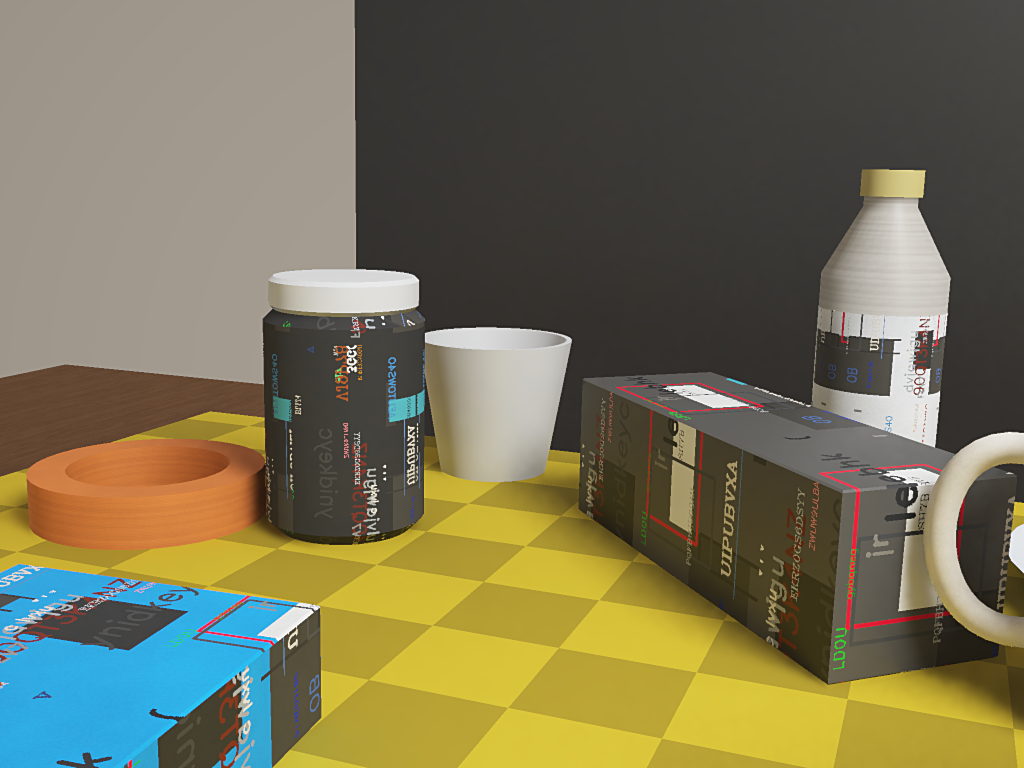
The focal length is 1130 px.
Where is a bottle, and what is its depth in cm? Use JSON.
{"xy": [884, 314], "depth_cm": 54.5}
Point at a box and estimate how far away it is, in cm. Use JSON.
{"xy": [791, 519], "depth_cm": 39.4}
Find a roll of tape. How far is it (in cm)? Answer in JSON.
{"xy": [147, 507], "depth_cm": 49.6}
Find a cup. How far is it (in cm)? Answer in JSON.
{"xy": [494, 399], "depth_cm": 60.1}
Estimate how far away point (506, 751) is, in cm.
33.2
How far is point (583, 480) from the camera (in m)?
0.561
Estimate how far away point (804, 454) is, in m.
0.413
